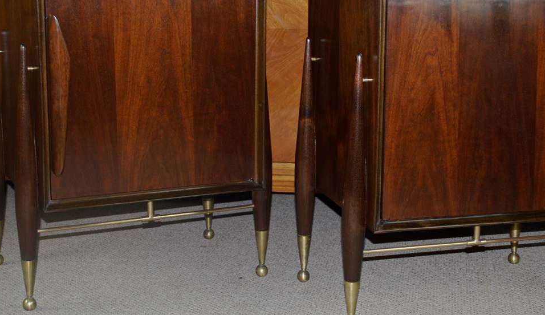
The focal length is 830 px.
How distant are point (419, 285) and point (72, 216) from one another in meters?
1.03

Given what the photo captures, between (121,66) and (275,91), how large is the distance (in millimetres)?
779

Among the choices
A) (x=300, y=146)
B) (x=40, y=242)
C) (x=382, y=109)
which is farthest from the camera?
(x=40, y=242)

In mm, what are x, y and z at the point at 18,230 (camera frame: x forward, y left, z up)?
(1617, 487, -139)

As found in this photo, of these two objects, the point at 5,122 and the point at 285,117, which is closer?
the point at 5,122

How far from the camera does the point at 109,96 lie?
1.61m

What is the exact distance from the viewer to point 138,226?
2.16 m

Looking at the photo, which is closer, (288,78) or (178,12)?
(178,12)

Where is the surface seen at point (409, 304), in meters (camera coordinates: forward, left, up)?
(1.73, -0.29, -0.31)

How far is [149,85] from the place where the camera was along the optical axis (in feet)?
5.35

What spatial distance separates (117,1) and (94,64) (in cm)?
13

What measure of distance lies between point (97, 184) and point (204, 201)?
0.53 meters

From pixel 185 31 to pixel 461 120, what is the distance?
22.1 inches

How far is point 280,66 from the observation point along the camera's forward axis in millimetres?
2292

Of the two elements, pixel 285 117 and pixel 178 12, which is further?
pixel 285 117

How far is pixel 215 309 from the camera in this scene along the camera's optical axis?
5.62ft

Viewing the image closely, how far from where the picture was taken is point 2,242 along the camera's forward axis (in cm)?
210

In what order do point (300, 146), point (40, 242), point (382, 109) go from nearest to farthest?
1. point (382, 109)
2. point (300, 146)
3. point (40, 242)

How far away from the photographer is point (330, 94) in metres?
1.74

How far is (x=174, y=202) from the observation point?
7.99 ft

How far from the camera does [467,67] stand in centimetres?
149

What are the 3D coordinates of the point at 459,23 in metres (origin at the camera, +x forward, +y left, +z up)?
(1.46, -0.33, 0.24)

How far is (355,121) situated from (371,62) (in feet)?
0.37
